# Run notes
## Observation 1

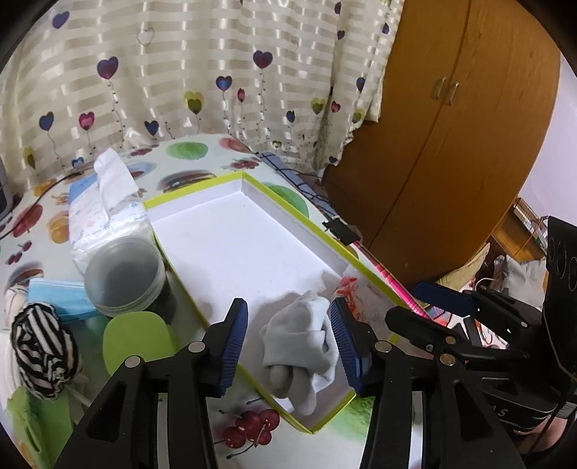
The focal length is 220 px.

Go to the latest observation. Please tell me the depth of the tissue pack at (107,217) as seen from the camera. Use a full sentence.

The distance between the lens and the tissue pack at (107,217) is 14.7 cm.

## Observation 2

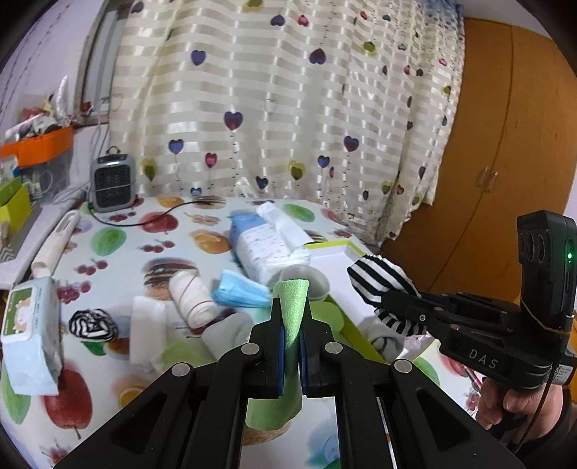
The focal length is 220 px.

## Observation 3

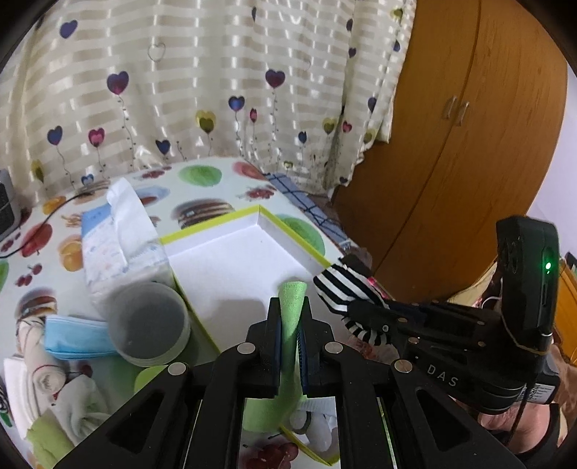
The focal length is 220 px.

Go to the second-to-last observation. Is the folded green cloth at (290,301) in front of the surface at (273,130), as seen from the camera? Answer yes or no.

yes

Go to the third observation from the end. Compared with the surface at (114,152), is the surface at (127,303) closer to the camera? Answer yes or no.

yes

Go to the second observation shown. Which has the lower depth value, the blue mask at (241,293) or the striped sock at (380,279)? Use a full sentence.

Of the blue mask at (241,293) and the striped sock at (380,279), the shallower in depth is the striped sock.

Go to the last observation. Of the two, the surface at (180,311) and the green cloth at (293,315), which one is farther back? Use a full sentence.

Between the surface at (180,311) and the green cloth at (293,315), the one lying at greater depth is the surface at (180,311).

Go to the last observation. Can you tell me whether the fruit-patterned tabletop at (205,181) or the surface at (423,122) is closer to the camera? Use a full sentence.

Between the fruit-patterned tabletop at (205,181) and the surface at (423,122), the one that comes first in depth is the fruit-patterned tabletop at (205,181).

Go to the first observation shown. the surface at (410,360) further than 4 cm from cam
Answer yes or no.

yes

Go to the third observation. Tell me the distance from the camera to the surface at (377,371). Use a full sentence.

In camera coordinates, the surface at (377,371) has a depth of 6.6 cm.

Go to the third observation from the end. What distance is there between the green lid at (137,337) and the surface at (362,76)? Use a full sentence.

The surface at (362,76) lies at a distance from the green lid at (137,337) of about 92.6 cm.

